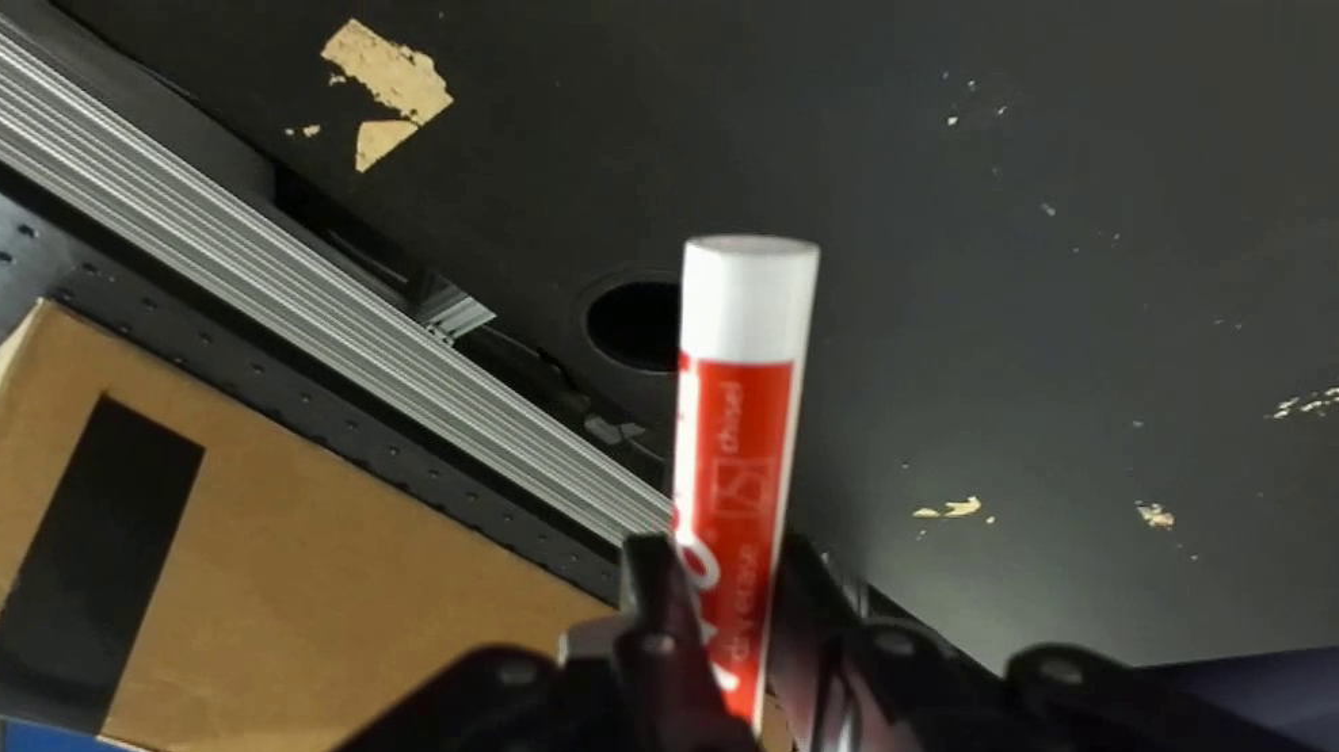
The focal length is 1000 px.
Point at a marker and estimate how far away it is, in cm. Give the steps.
Position in the image: (739, 447)
Endpoints: (672, 473), (789, 488)
Size in the image = √((789 - 672)² + (488 - 473)²) = 118 px
Physical size ≈ 1.7 cm
Depth = focal length × physical size / size in the image = 1000 × 1.7 / 118 = 14.4 cm
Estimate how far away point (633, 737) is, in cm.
10.9
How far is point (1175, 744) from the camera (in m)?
0.106
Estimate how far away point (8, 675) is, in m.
0.355
